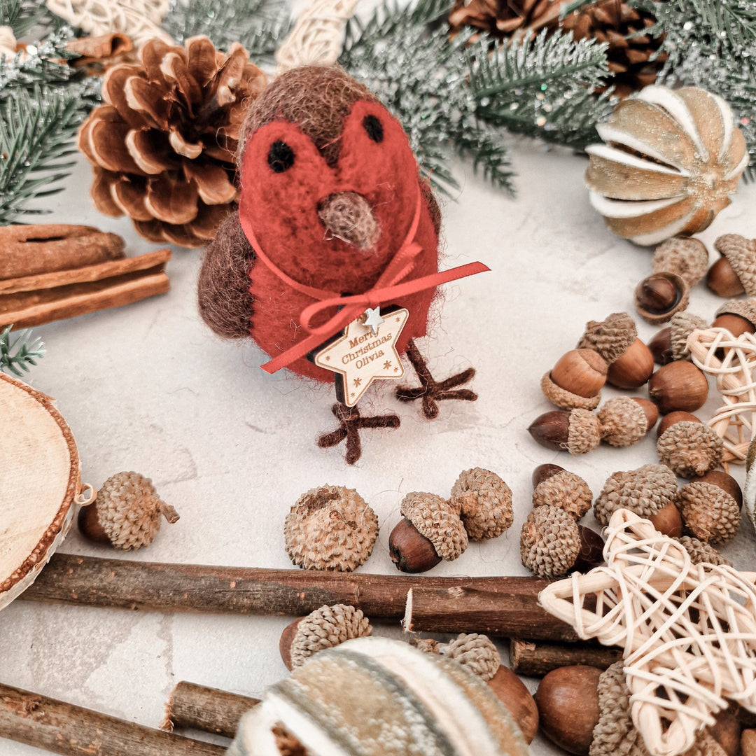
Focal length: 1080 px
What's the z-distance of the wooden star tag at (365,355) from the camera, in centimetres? 26.1
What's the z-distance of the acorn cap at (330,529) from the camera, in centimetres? 25.1
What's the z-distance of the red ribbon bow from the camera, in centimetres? 25.0
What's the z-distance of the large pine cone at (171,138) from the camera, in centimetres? 30.2
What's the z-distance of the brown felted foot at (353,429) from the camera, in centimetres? 28.3
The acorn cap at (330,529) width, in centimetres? 2.2
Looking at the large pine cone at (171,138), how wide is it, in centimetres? 5.9
